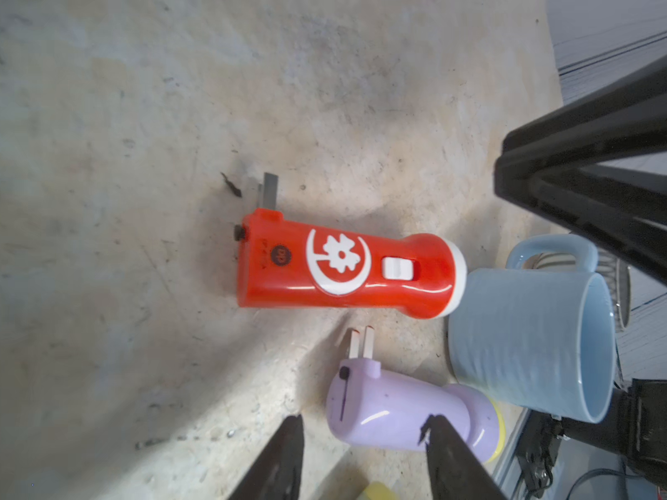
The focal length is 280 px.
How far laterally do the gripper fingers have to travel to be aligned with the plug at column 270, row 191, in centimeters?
Left by 4.0 centimeters.
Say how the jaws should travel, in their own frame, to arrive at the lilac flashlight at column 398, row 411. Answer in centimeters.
Right by 2.0 centimeters / down by 3.3 centimeters / forward by 2.9 centimeters.
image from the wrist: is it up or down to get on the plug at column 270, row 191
Up.
